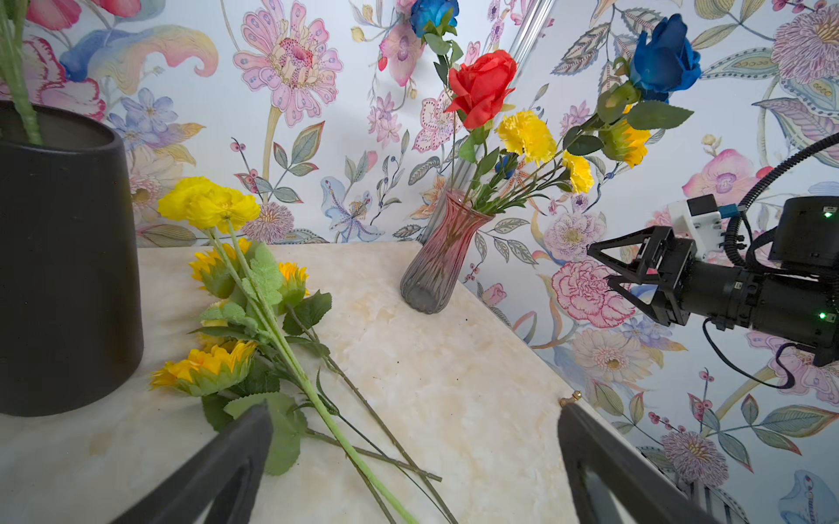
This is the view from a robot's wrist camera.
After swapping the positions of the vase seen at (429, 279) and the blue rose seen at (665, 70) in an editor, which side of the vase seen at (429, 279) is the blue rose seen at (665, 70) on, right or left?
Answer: left
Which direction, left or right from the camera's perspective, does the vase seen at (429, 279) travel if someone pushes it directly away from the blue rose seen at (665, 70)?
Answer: left
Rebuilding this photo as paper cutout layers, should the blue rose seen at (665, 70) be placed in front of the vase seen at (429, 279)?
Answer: yes
